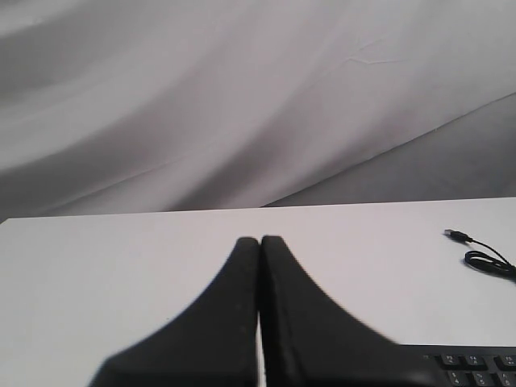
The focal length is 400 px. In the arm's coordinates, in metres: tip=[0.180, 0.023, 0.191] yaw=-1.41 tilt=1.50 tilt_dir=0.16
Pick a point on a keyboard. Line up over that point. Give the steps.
Keyboard: pixel (472, 367)
Where the gripper would land: below the image
Offset right in the image ≈ 0.126 m
Offset up in the image ≈ 0.084 m
Image right, in the arm's axes = (cos(yaw), sin(yaw)) = (cos(-1.41), sin(-1.41)) = (0.160, -0.987)
Image up, in the arm's axes = (-sin(yaw), cos(yaw)) = (0.987, 0.160)
Move = offset right · image right + offset up · image up = 0.126 · (0.160, -0.987) + 0.084 · (0.987, 0.160) = (0.103, -0.111) m
Target = tip + move = (0.180, 0.023) + (0.103, -0.111) = (0.283, -0.088) m
Distance to move = √(0.103² + (-0.111)²) = 0.151 m
Lined up already (within 0.02 m)? 0.151 ≥ 0.02, so no
